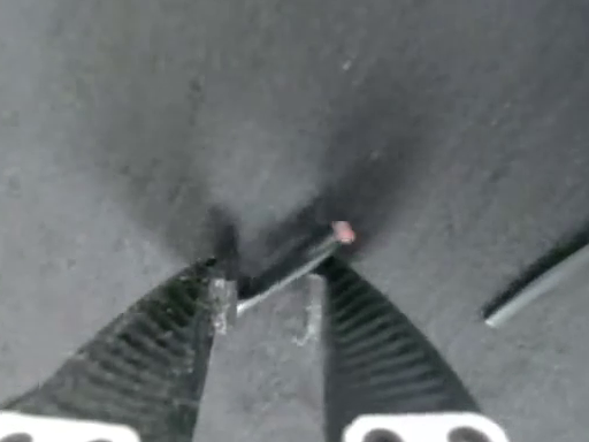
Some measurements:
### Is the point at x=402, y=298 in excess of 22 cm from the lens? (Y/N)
N

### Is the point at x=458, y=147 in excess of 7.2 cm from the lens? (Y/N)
Y

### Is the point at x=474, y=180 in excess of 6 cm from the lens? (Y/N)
Y

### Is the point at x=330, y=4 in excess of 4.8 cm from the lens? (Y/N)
Y

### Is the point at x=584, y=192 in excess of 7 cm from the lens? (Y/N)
Y

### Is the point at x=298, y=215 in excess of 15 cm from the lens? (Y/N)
N

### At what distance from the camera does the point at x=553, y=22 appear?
8.8 cm

